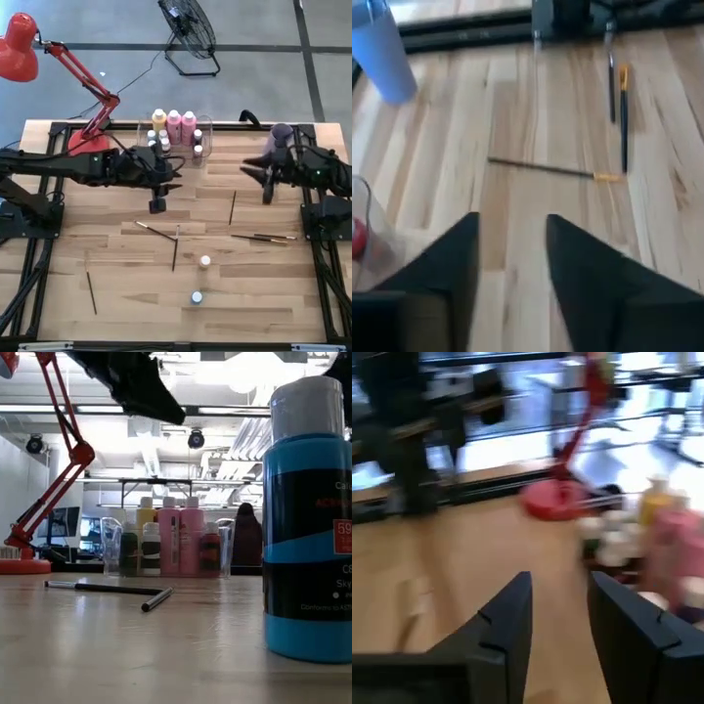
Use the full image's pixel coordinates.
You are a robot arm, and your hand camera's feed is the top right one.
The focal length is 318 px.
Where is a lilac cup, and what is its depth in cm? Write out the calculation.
Location: (375, 48)
Edge pixels: (360, 64), (401, 38)
Apparent size = sqrt((401 - 360)**2 + (64 - 38)**2) = 49 px
Real size ~ 6.9 cm
Depth = focal length * real size / apparent size = 318 * 6.9 / 49 = 44.8 cm
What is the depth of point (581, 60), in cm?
47.4
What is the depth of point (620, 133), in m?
0.389
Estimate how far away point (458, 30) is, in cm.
55.9
